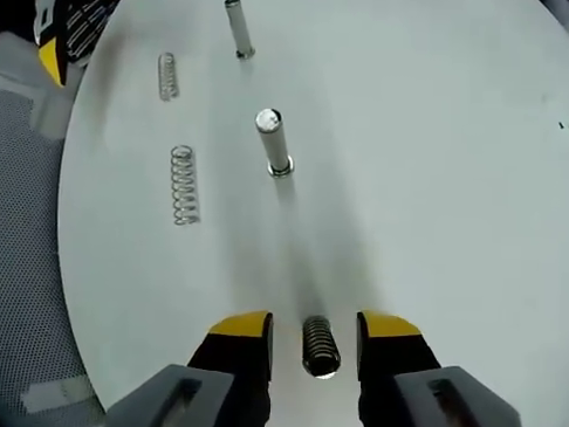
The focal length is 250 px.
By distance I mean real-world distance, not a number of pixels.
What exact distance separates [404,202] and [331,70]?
116mm

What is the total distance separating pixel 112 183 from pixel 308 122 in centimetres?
16.2

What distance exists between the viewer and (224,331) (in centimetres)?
8.7

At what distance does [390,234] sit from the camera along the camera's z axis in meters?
0.143

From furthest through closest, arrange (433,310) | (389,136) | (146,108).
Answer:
(146,108), (389,136), (433,310)

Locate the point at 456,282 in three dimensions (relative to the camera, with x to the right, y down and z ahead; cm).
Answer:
(11.3, 4.8, 13.3)

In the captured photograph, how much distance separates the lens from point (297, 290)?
14.1 cm

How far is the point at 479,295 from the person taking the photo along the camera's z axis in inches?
5.06

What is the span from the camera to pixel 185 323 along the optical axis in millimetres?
142

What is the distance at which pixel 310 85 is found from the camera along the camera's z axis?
167 millimetres

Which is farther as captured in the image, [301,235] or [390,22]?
[390,22]

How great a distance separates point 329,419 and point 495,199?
0.663 feet

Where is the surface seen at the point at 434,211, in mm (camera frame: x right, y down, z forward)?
(99, -1, 143)

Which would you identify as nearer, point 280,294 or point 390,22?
point 280,294

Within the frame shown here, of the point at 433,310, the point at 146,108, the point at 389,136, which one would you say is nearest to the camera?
the point at 433,310

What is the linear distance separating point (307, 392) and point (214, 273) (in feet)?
0.319

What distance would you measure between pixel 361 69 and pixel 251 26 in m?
0.117

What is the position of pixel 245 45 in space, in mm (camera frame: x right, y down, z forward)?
(-35, -135, 165)

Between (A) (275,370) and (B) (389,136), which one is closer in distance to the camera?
(A) (275,370)

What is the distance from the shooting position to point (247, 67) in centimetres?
17.6

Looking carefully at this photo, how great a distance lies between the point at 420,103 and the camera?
6.26 inches

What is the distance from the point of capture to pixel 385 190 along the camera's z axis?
14.9cm

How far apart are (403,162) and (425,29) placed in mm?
176
